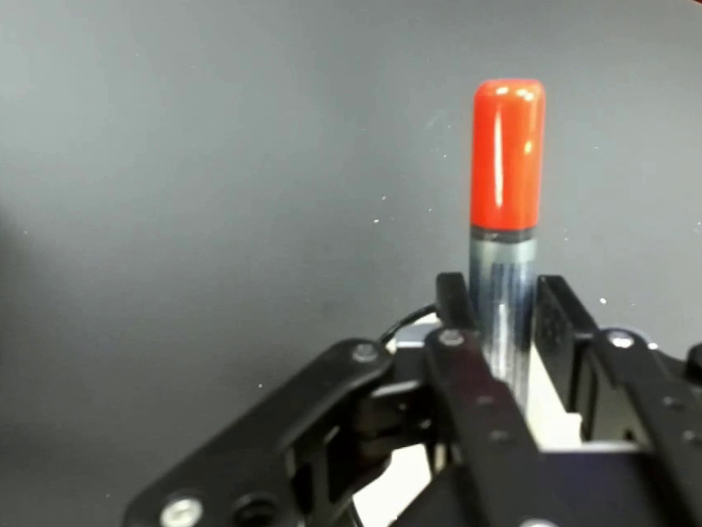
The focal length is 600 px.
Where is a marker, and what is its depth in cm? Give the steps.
Location: (509, 98)
Opposite edges: (470, 240), (535, 244)
Apparent span = √((535 − 470)² + (244 − 240)²) = 65 px
Physical span ≈ 1.7 cm
Distance = focal length × physical span / apparent span = 600 × 1.7 / 65 = 15.7 cm
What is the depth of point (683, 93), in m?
0.35
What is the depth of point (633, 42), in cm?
35.5
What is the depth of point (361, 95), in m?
0.32
